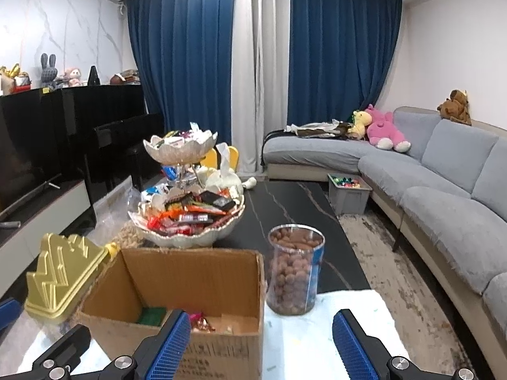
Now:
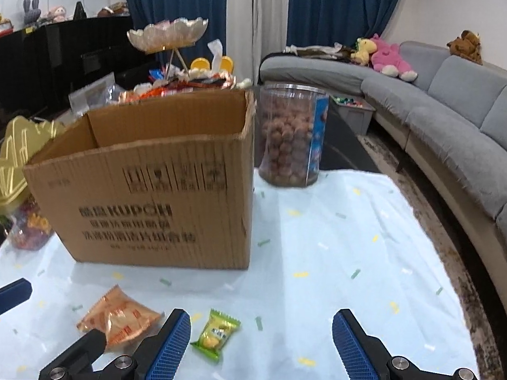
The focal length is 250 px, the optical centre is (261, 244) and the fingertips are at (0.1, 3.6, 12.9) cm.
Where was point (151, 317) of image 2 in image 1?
out of view
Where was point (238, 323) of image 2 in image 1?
out of view
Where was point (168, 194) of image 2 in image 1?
[207, 356]
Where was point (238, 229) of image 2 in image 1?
[255, 373]
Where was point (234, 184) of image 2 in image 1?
[253, 354]
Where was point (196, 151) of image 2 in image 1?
[228, 340]
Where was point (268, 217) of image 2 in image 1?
[274, 345]
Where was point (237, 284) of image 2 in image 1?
out of view
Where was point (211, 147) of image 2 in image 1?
[239, 338]
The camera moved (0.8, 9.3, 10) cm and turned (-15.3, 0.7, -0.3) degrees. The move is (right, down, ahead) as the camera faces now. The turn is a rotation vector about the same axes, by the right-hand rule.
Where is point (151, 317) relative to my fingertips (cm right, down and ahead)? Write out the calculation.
Same point in image 1: out of view, so can't triangulate
Depth ≈ 19.8 cm
Right of the camera ≈ -9.6 cm
Down from the camera ≈ 6.4 cm
From the fingertips = (right, down, depth) - fingertips = (-9.6, 6.4, 19.8) - (0.1, 3.6, 12.9) = (-9.7, 2.8, 6.9) cm
Between the fingers? no
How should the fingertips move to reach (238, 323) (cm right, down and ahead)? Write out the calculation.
Same point in image 1: out of view, so can't triangulate
Depth ≈ 21.3 cm
Right of the camera ≈ -2.1 cm
Down from the camera ≈ 7.0 cm
From the fingertips = (right, down, depth) - fingertips = (-2.1, 7.0, 21.3) - (0.1, 3.6, 12.9) = (-2.2, 3.4, 8.4) cm
Between the fingers? no
